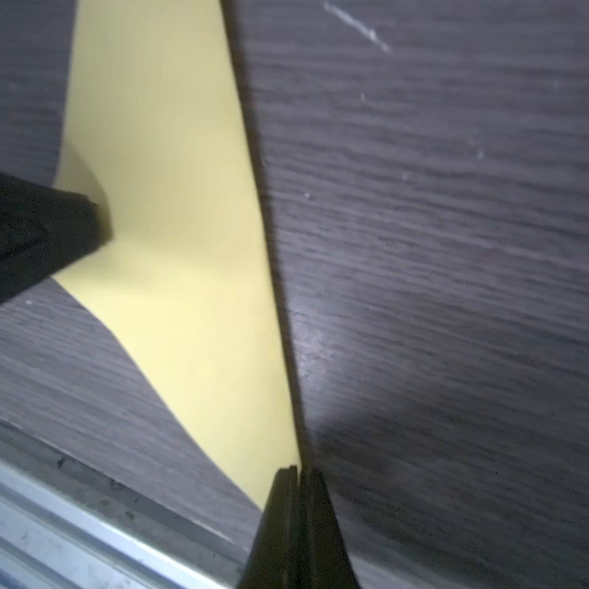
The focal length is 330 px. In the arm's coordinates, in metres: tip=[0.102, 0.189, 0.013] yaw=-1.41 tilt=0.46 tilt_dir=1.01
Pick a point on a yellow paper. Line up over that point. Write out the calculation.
Yellow paper: pixel (173, 285)
Where the gripper would land: (317, 469)
Gap right in the picture ≈ -0.049 m
Gap up in the picture ≈ 0.052 m
Picture right, in the arm's axes = (cos(yaw), sin(yaw)) = (cos(-1.41), sin(-1.41)) = (0.160, -0.987)
Picture up, in the arm's axes = (-sin(yaw), cos(yaw)) = (0.987, 0.160)
Move = gap right × picture right + gap up × picture up = -0.049 × (0.160, -0.987) + 0.052 × (0.987, 0.160) = (0.043, 0.057) m
Goal = tip + move = (0.102, 0.189) + (0.043, 0.057) = (0.145, 0.246) m
Distance to move = √(0.043² + 0.057²) = 0.071 m
Lined up to begin with (within 0.02 m)? 0.071 ≥ 0.02, so no
